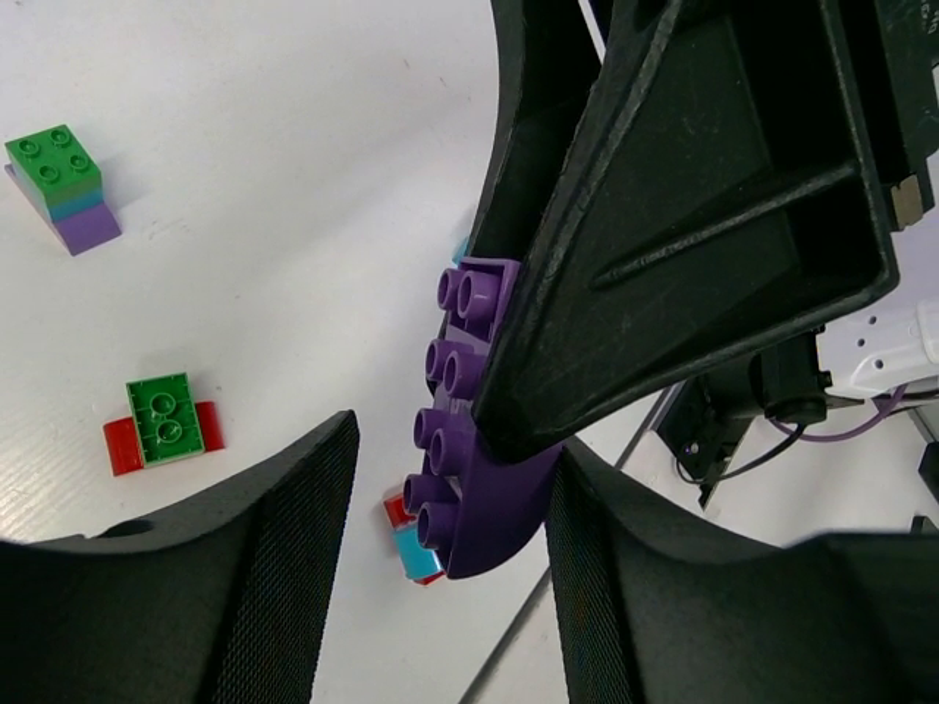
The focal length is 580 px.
**Question:** If I crop a thin strip at a time from the right side, which of the purple lego near (480, 506) or the green lego near (162, 402) stays in the picture longer?
**Answer:** the green lego

**Question:** If a robot cleared objects in order of distance from the camera, farthest first, would the green lego near (162, 402) be cleared before the purple lego near (480, 506)?
**Answer:** yes

**Question:** If the wrist camera were rolled a half turn about its viewing axis before the shot, which side of the purple lego near (480, 506) would the green lego near (162, 402) appear on, right or left?
**Answer:** right

